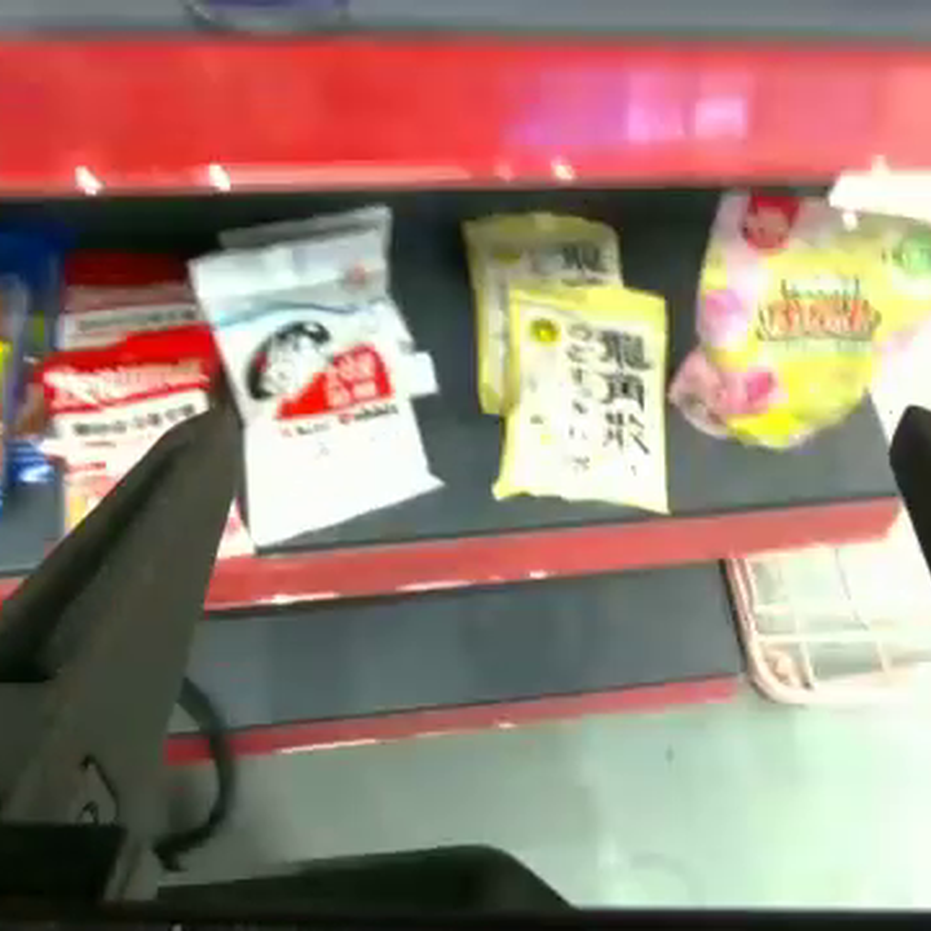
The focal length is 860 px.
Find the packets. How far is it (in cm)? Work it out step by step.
Position in the image: (306, 363)
Edge pixels: (235, 393), (417, 353)
Apparent size = √((417 - 235)² + (393 - 353)²) = 186 px
True size ≈ 13.6 cm
Depth = focal length × true size / apparent size = 860 × 13.6 / 186 = 62.9 cm
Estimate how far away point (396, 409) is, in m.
0.627
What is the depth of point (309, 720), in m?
0.948
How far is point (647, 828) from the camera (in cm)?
103.6
